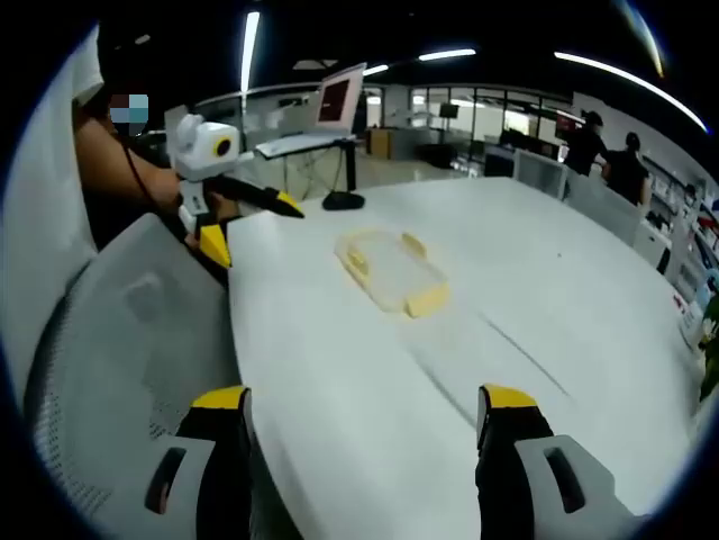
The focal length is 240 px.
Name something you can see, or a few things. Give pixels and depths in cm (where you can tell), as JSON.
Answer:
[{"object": "chair", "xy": [123, 339]}, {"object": "monitor", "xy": [339, 99], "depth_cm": 61.2}, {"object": "container", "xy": [390, 270], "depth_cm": 34.0}]

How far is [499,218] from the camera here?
51.1 centimetres

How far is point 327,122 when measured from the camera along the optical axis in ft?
2.282

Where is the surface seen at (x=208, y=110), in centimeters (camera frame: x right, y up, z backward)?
(-361.2, 387.8, -367.2)

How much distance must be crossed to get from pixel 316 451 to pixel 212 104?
645.7 centimetres

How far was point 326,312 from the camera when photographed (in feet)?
0.922

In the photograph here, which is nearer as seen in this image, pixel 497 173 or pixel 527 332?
pixel 527 332

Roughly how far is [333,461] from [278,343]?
0.139m

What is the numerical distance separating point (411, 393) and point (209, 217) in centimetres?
26.8

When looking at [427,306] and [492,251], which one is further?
[492,251]

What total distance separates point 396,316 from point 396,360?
0.196 feet

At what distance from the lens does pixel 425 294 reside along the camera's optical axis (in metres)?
0.296

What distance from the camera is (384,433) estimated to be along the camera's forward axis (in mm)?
167

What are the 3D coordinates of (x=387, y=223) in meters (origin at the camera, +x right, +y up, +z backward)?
(0.049, 0.107, -0.471)

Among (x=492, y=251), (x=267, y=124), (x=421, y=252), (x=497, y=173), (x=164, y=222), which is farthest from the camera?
(x=267, y=124)

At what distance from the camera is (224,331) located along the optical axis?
26.1cm

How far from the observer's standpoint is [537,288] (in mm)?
304

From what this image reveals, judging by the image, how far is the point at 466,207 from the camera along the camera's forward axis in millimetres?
561
